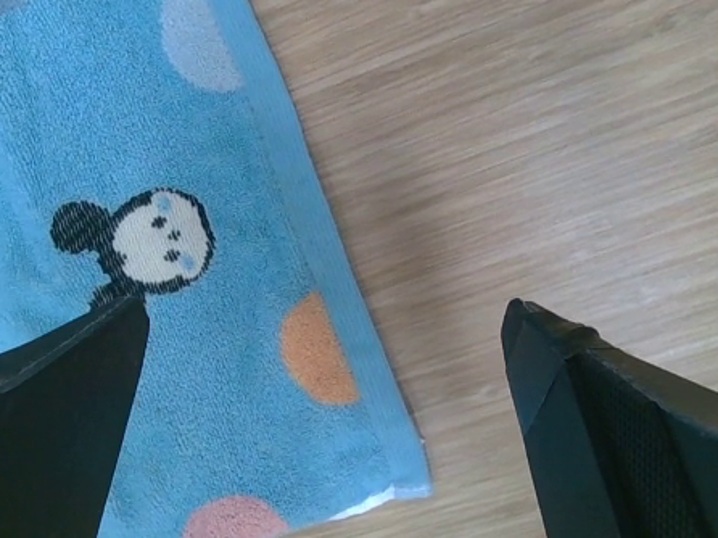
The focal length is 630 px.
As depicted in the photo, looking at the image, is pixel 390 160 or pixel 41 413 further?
pixel 390 160

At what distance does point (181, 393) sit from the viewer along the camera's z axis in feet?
0.797

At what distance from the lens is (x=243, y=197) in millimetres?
228

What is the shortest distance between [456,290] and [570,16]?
0.330ft

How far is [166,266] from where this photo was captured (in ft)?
0.767

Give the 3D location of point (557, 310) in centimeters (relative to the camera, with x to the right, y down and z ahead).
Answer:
(7.0, 1.4, 22.6)

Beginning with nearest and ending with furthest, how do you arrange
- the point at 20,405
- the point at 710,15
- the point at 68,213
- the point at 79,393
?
the point at 20,405 → the point at 79,393 → the point at 710,15 → the point at 68,213

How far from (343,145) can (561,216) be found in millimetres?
80

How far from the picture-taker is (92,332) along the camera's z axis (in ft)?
0.390

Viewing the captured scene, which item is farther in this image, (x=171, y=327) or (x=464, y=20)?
(x=171, y=327)

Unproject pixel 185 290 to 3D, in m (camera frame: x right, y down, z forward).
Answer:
(-0.065, 0.008, 0.234)

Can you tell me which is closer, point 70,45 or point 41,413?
point 41,413

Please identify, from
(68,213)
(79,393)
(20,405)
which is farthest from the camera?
(68,213)

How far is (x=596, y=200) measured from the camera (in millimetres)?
219

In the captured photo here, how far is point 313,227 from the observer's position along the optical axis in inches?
8.93

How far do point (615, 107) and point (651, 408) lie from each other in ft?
0.499

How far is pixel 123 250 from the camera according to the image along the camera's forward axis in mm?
235

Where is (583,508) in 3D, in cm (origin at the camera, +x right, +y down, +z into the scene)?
(3.8, 4.0, 10.9)

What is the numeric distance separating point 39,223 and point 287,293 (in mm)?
100

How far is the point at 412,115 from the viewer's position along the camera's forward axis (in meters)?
0.219

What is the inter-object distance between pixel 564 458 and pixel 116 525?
20.4cm

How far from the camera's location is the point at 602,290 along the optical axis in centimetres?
22.4
